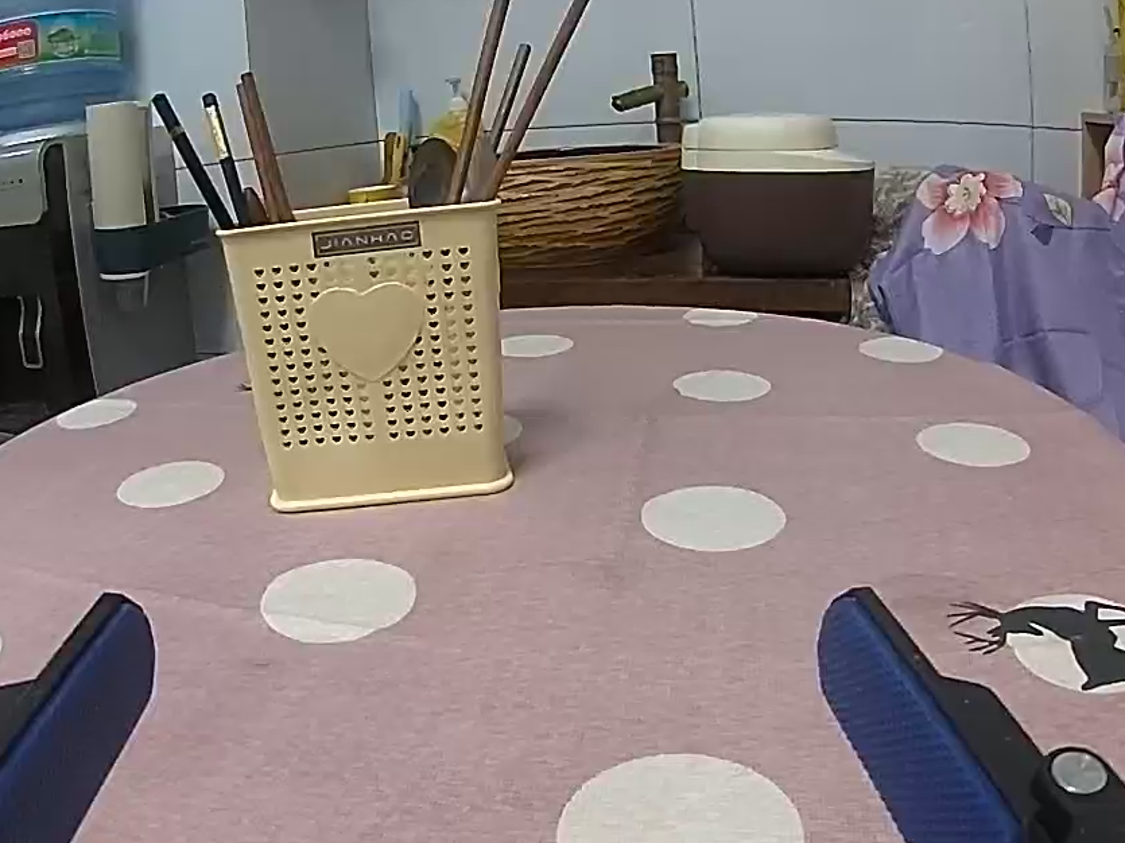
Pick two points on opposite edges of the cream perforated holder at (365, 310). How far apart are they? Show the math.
Real span ≈ 13.0 cm
Opposite edges: (247, 365), (499, 341)
Span in the image = √((499 − 247)² + (365 − 341)²) = 253 px
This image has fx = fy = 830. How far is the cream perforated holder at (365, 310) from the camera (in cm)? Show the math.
Depth = focal length × real span / span in the image = 830 × 13.0 / 253 = 42.6 cm
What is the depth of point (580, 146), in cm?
132.8
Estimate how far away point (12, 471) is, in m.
0.52
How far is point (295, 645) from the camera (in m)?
0.32
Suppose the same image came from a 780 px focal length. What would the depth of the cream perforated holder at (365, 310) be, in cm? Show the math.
Depth = focal length × real span / span in the image = 780 × 13.0 / 253 = 40.1 cm
